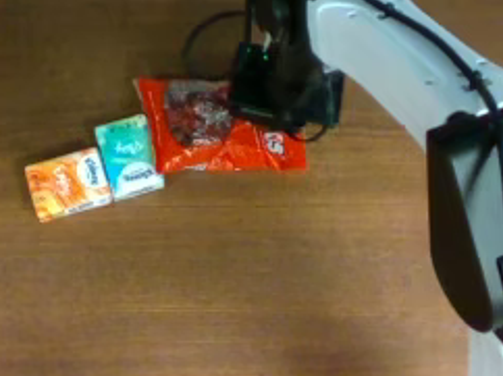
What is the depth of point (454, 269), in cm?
54.6
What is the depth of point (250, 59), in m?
0.863
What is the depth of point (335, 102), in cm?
85.0
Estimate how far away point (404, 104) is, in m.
0.593
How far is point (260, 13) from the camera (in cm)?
72.3
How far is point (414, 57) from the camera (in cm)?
58.1
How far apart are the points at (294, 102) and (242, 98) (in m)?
0.047
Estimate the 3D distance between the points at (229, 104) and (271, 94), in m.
0.040
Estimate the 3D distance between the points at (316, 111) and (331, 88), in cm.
2.8
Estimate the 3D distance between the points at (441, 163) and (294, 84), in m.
0.297
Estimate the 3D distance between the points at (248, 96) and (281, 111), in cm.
3.2
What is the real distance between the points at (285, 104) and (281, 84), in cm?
3.3
